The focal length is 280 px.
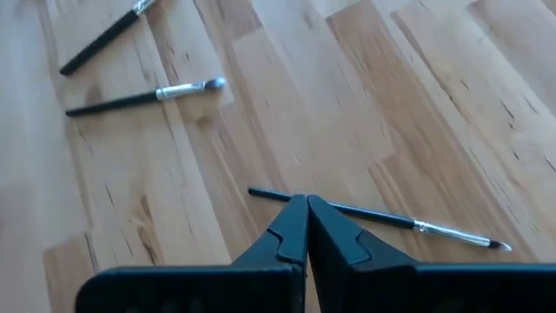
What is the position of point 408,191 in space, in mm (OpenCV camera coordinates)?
(77, 21, 177)

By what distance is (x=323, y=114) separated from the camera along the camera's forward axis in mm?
199

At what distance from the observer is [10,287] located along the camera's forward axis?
204mm

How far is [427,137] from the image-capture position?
183 millimetres

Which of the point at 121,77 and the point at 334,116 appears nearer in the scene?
the point at 334,116

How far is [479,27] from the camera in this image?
7.74 inches

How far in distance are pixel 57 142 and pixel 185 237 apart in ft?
0.462

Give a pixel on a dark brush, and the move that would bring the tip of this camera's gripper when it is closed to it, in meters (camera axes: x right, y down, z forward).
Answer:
(387, 218), offset (0.052, 0.018, 0.064)

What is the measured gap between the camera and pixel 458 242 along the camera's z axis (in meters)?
0.166

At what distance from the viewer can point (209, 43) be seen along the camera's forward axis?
231 millimetres

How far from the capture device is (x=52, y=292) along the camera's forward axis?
198mm

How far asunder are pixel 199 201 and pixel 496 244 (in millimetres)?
185

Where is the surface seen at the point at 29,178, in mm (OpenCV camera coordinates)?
(-204, 16, 225)

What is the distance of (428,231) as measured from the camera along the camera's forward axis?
0.555 ft

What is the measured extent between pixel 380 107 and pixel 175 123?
0.151 meters

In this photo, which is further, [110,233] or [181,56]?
[181,56]

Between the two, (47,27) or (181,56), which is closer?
(181,56)

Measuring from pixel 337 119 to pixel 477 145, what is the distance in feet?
0.291
